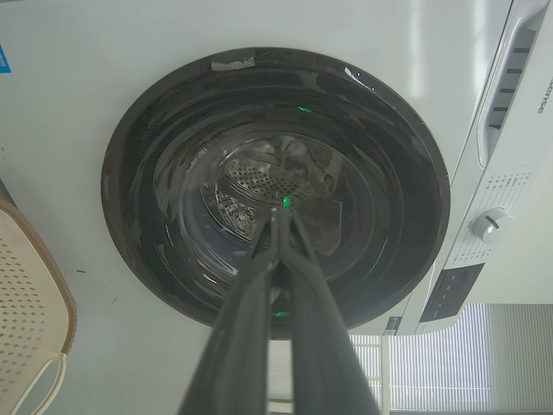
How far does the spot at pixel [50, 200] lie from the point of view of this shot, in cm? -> roughly 48.4 cm
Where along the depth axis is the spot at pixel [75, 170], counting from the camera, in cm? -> roughly 44.0 cm
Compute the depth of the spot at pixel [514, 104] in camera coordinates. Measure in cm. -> roughly 33.1 cm
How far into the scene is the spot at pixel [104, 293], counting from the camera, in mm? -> roughly 613 mm
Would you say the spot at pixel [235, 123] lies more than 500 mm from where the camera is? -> nope
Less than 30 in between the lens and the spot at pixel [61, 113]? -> yep
